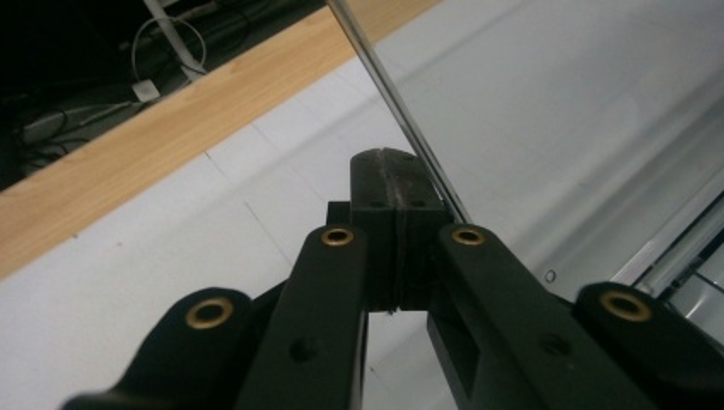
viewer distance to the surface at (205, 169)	203 mm
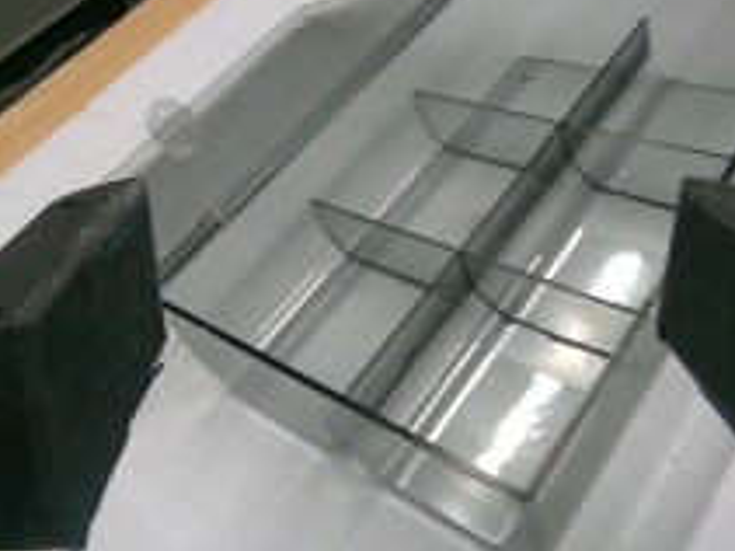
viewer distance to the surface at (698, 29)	251 mm
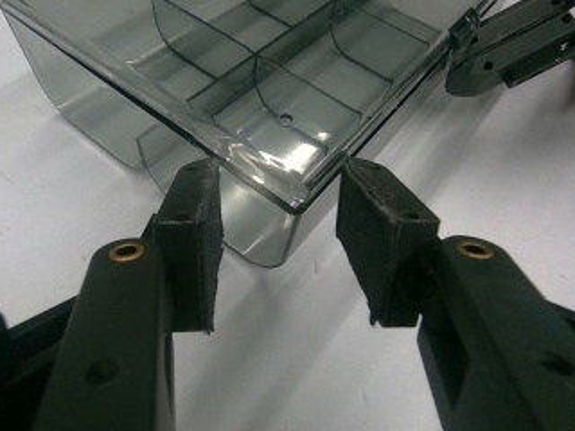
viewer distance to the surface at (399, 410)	119 mm
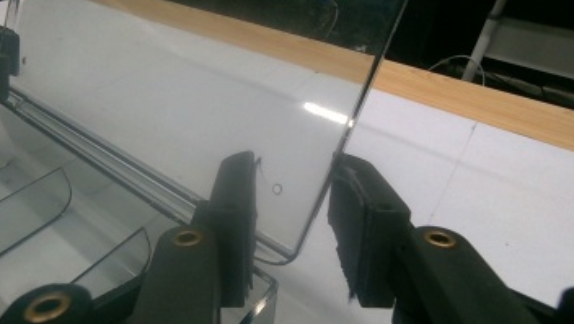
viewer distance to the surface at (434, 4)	1357 mm
